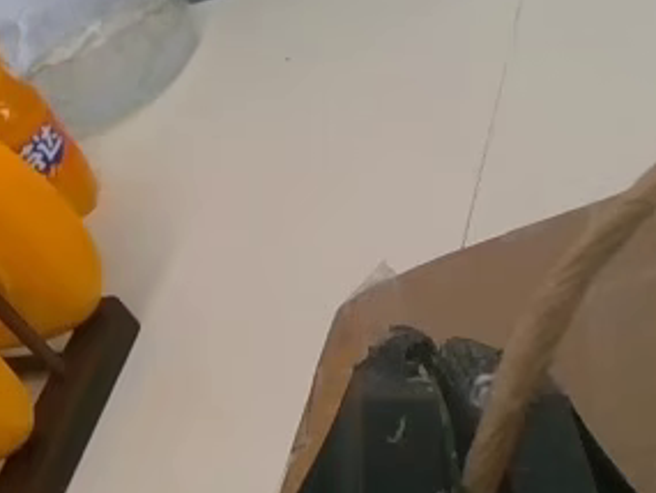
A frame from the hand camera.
The range from the camera to the spot at pixel (452, 127) is forty-seven centimetres.
The spot at pixel (111, 307) is at a depth of forty-five centimetres.
The spot at pixel (199, 162) sits fifty-six centimetres from the camera.
Measured from the camera, the spot at pixel (153, 406) is forty-two centimetres away.
